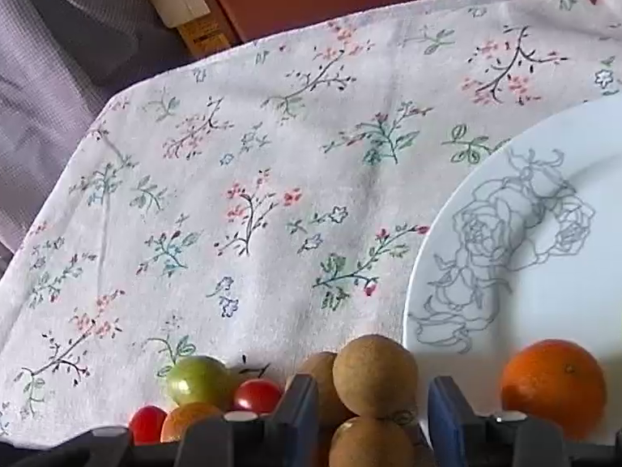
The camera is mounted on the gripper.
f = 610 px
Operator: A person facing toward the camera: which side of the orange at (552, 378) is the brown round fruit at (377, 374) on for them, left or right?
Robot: right
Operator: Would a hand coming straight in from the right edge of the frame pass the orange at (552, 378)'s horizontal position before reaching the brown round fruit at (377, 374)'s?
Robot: yes
